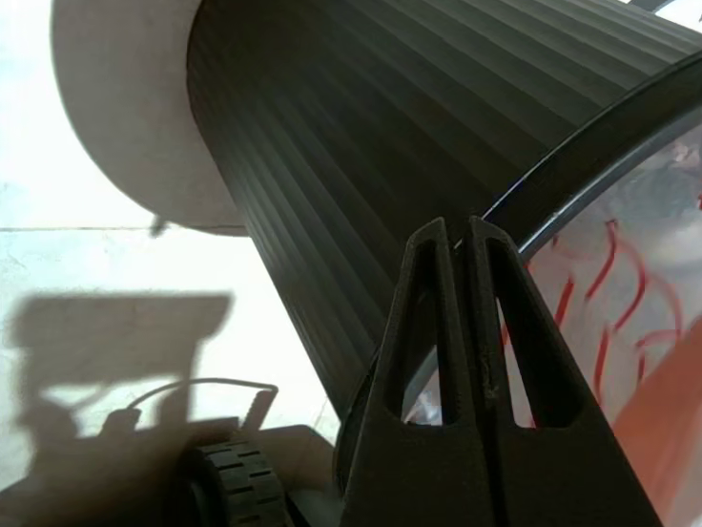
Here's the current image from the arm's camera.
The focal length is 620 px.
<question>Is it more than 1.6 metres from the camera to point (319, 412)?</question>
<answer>No.</answer>
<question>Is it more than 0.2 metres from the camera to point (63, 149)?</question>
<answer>Yes.</answer>
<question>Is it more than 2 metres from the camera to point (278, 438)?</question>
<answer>No.</answer>
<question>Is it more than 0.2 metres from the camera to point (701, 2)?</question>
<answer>Yes.</answer>
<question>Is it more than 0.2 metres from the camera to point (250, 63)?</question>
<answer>Yes.</answer>
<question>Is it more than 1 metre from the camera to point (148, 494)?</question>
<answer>No.</answer>
